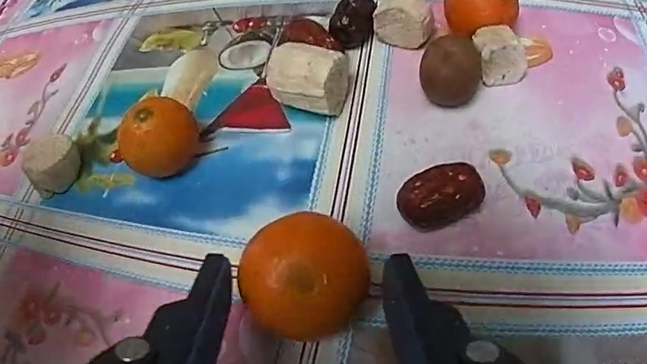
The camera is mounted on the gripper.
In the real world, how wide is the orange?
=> 34 mm
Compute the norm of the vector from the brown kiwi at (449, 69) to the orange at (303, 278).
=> 90 mm
